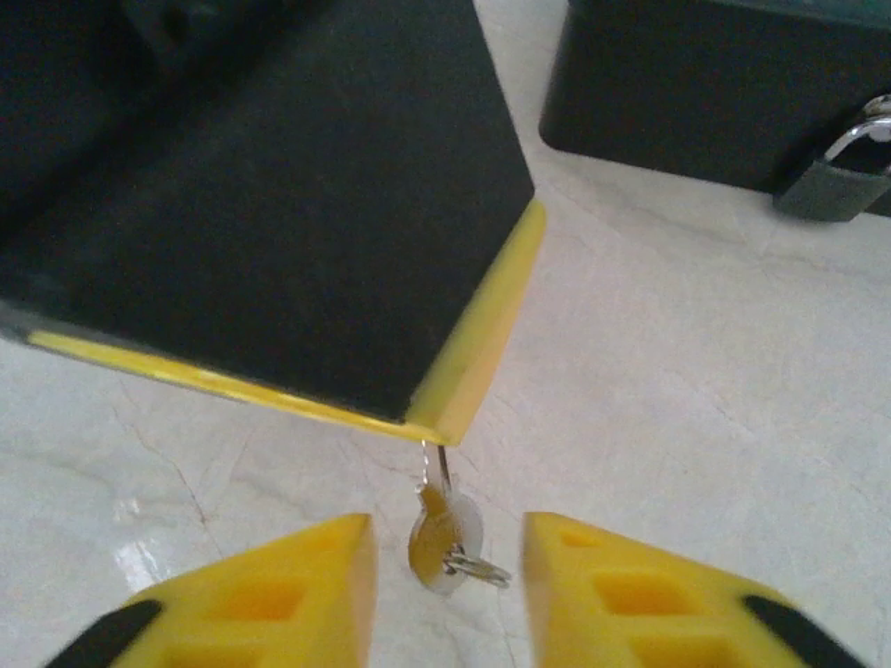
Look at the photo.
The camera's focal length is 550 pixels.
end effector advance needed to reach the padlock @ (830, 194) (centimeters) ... 15.0
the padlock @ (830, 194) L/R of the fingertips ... right
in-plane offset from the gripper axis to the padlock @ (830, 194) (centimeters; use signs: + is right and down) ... (15.2, -2.8)
